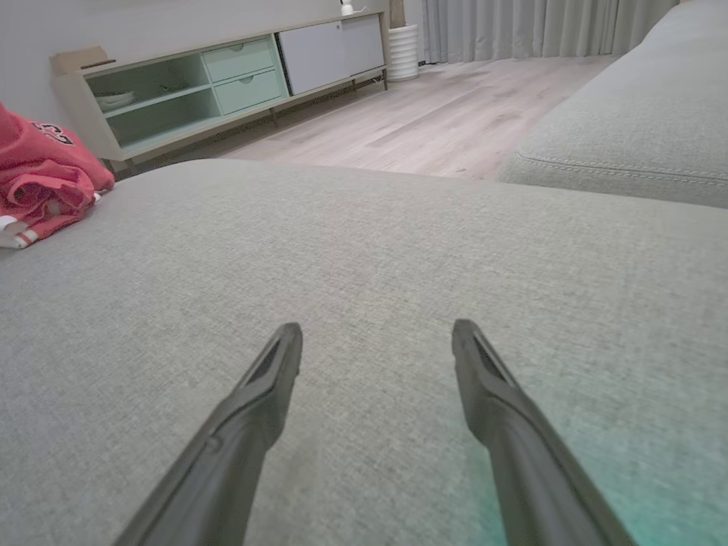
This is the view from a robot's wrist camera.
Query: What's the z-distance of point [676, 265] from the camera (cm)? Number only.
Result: 14.5
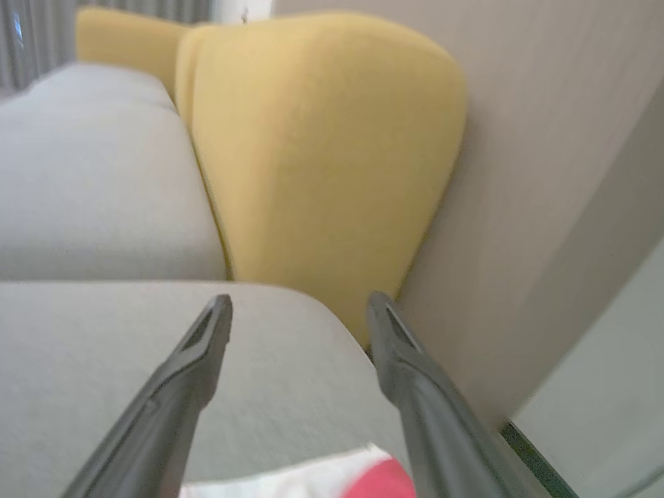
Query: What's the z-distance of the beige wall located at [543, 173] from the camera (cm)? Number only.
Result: 47.2
